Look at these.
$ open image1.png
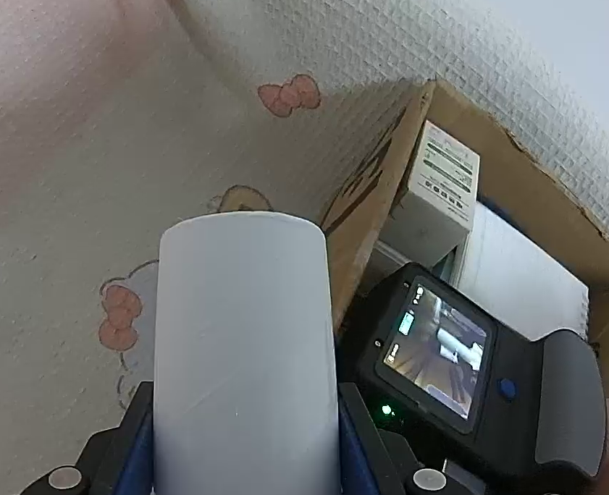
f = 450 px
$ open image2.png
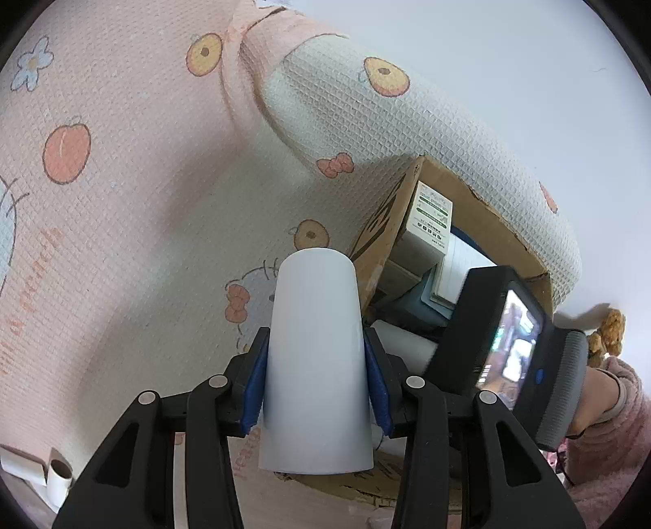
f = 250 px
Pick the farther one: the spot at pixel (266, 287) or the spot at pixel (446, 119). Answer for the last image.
That's the spot at pixel (266, 287).
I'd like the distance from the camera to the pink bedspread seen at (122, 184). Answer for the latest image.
I'd estimate 0.205 meters.
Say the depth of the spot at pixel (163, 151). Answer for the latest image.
Depth: 0.234 meters.
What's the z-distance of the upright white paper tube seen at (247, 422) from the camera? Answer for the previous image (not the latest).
Around 0.088 meters.
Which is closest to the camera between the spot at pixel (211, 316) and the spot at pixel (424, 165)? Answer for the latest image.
The spot at pixel (424, 165) is nearer the lens.
